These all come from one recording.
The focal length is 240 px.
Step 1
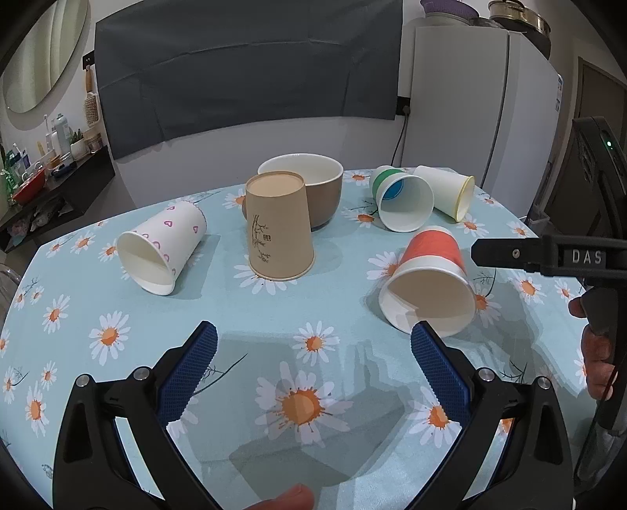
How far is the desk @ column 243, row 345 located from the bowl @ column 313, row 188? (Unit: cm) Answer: 15.9 centimetres.
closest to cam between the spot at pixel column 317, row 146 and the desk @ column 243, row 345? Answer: The desk @ column 243, row 345.
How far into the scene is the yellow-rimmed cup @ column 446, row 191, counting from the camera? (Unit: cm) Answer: 29.5 centimetres.
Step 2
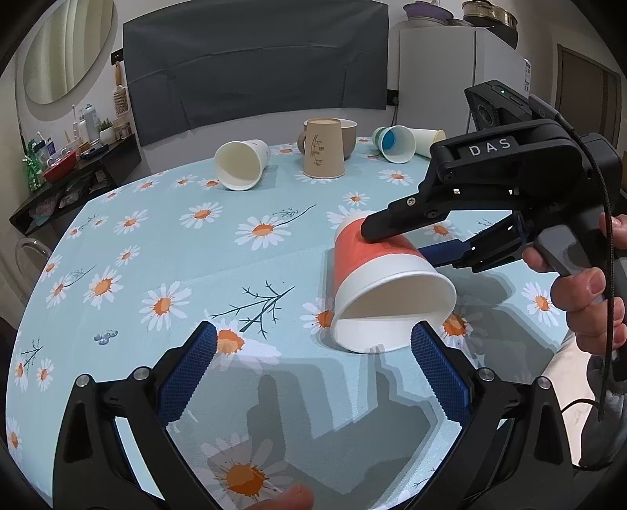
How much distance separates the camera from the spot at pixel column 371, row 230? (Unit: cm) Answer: 14.1 centimetres.
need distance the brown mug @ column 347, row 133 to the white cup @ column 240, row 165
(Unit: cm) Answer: 18.8 centimetres.
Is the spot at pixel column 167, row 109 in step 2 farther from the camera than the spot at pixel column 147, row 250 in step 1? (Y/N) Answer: Y.
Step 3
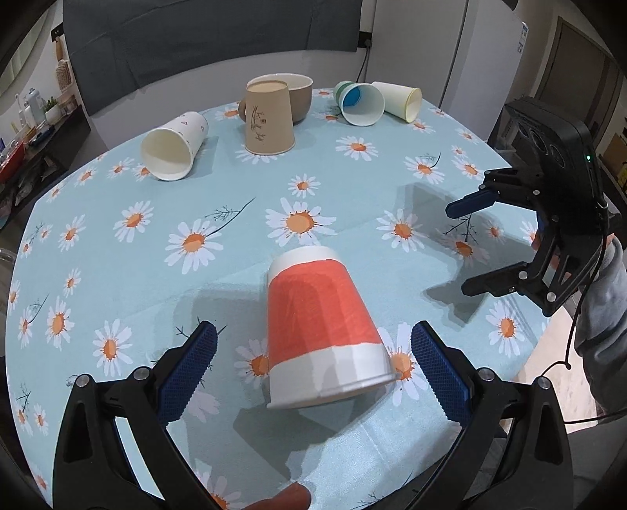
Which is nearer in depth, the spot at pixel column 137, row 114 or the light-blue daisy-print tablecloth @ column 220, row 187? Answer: The light-blue daisy-print tablecloth @ column 220, row 187.
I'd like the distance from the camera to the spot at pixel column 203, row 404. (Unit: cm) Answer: 13.6 centimetres.
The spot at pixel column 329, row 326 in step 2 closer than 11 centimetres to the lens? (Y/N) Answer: N.
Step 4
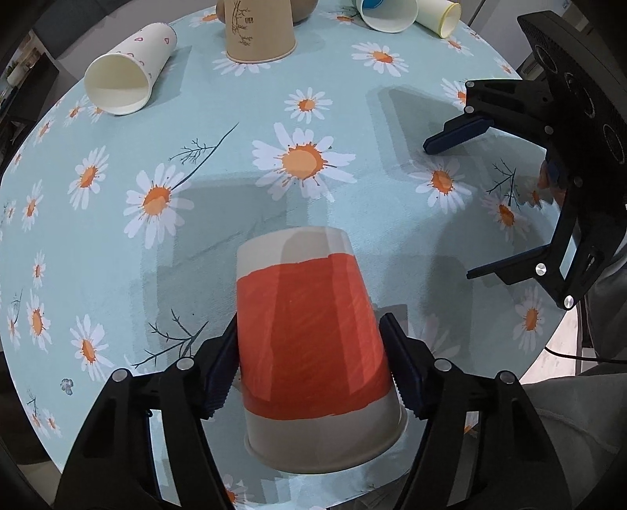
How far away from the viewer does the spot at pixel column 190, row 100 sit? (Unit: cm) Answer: 15.2 centimetres.
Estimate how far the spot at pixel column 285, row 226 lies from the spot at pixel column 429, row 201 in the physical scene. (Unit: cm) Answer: 10.1 centimetres.
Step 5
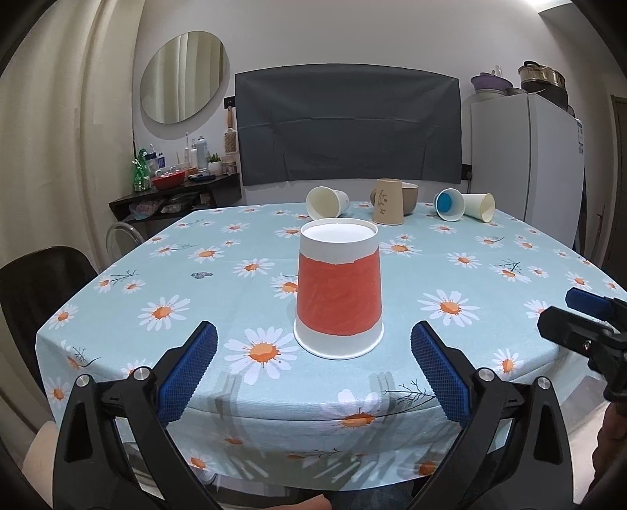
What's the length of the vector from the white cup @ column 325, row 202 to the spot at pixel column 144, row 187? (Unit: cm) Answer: 111.8 centimetres.
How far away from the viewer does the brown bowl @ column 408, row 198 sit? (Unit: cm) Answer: 49.3 centimetres.
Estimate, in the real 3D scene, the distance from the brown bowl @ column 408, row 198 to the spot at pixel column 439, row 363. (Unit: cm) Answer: 47.6 centimetres.
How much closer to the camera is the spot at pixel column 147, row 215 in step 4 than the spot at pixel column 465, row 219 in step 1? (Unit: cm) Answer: 19.0 centimetres.
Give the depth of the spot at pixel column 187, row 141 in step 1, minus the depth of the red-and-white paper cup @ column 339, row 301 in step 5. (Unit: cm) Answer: 56.6 centimetres.
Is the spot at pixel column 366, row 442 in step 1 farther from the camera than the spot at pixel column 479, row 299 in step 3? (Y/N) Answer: N.
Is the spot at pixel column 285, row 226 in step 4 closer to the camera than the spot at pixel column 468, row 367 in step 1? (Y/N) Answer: N.
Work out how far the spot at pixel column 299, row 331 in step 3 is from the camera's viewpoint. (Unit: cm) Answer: 11.5 centimetres.
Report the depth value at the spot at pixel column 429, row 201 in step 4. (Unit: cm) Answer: 15.2 centimetres.
